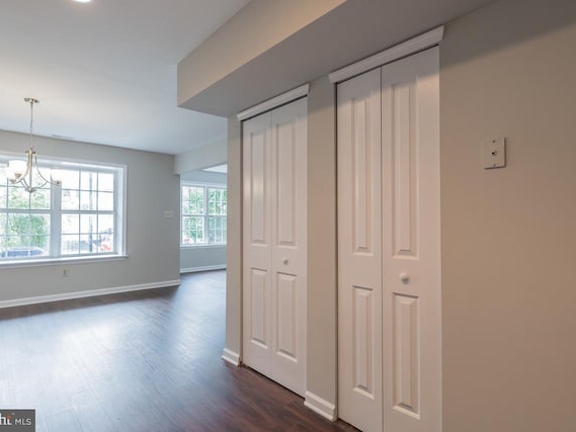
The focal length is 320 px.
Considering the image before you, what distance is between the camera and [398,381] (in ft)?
5.72

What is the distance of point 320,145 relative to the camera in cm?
216

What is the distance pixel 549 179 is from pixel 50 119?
5137 millimetres

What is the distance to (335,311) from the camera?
206 cm

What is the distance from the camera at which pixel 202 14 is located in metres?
2.04

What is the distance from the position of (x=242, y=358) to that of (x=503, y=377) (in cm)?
208

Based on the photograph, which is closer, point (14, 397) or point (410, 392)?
point (410, 392)

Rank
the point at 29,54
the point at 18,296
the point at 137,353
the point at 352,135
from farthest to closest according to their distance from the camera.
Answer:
the point at 18,296, the point at 137,353, the point at 29,54, the point at 352,135

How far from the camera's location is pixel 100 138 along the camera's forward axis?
5.12 metres

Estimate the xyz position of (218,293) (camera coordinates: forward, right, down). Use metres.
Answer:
(5.63, -1.23, 1.37)

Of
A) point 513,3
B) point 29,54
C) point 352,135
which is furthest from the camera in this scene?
point 29,54

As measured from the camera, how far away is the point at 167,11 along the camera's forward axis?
1994 mm

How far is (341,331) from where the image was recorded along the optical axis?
6.67 ft

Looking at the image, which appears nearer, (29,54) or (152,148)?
(29,54)

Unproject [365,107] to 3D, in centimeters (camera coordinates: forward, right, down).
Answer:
(193, 47, -65)

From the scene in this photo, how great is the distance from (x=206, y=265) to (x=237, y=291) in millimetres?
5554

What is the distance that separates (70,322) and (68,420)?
241cm

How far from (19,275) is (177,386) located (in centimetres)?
399

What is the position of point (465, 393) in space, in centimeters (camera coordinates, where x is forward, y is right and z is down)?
(147, 82, 82)

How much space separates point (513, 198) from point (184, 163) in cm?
569

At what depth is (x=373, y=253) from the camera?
1878 mm

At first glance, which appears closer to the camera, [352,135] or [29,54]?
[352,135]

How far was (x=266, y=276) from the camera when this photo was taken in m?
2.61
